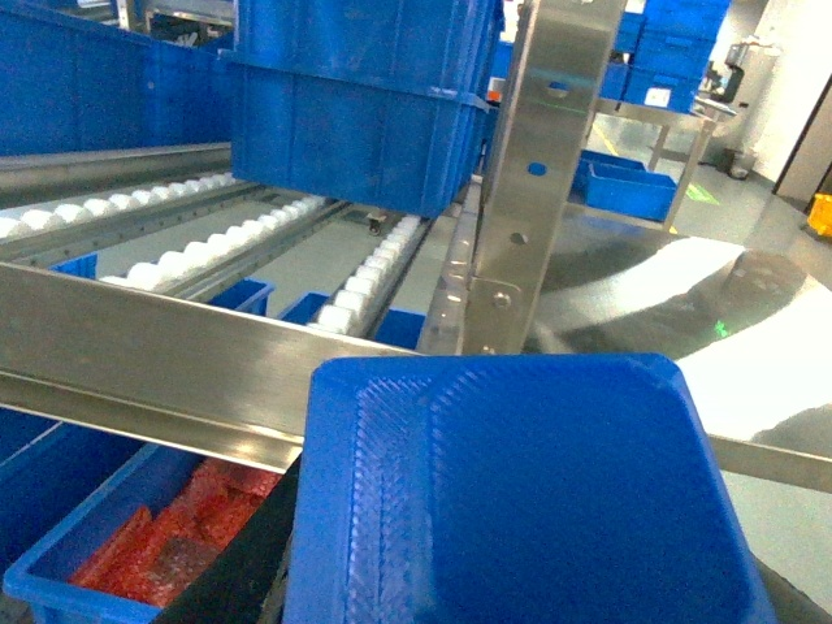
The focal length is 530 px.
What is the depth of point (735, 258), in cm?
96.0
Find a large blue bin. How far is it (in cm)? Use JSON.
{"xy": [362, 91], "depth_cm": 69.0}
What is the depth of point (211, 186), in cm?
72.2
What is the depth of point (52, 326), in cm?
29.9
